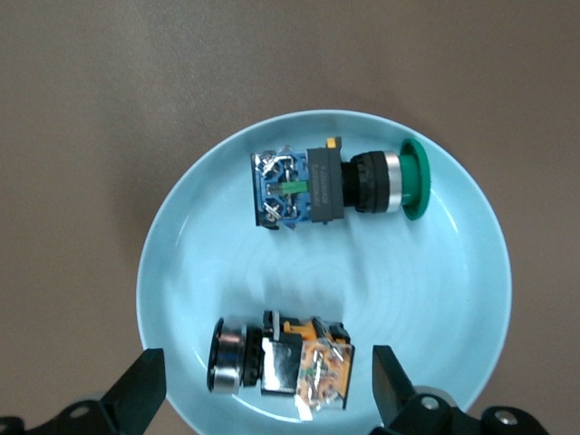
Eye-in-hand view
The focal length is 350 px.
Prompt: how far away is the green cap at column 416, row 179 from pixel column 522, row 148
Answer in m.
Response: Around 0.08m.

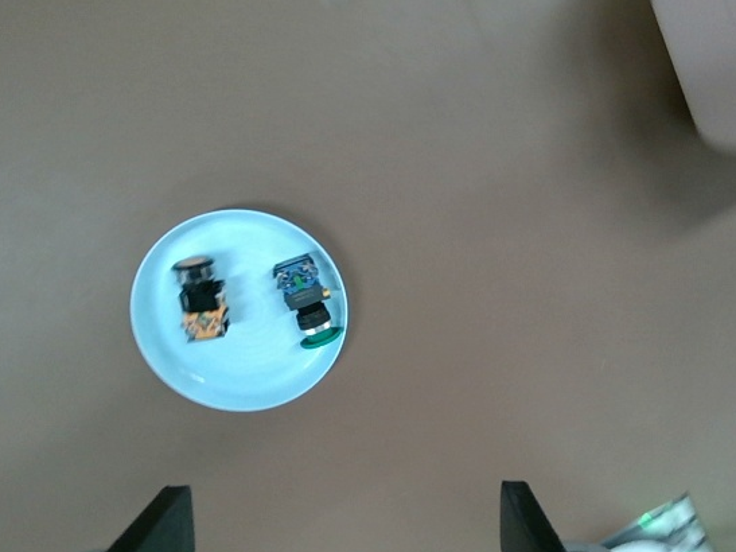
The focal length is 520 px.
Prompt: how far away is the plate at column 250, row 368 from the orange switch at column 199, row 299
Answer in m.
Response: Around 0.09m.

